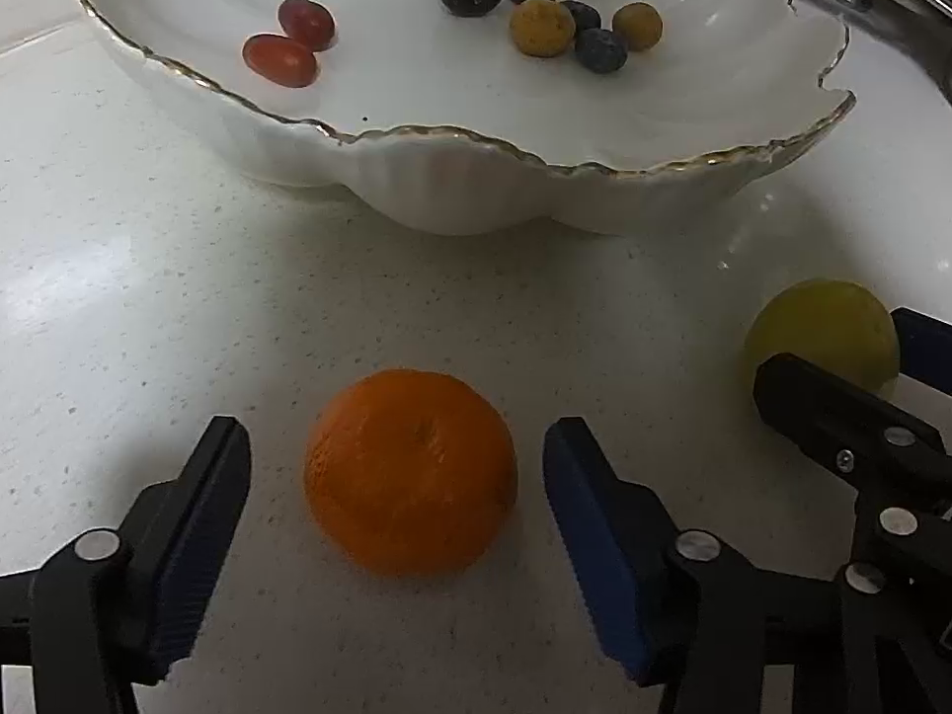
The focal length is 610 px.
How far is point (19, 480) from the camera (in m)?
0.134
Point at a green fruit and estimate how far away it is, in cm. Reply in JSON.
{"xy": [838, 326], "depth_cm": 12.6}
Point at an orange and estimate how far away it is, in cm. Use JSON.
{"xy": [411, 468], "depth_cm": 11.0}
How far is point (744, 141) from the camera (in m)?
0.176
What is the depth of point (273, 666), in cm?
11.3
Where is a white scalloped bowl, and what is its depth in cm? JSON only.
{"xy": [454, 134], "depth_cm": 10.9}
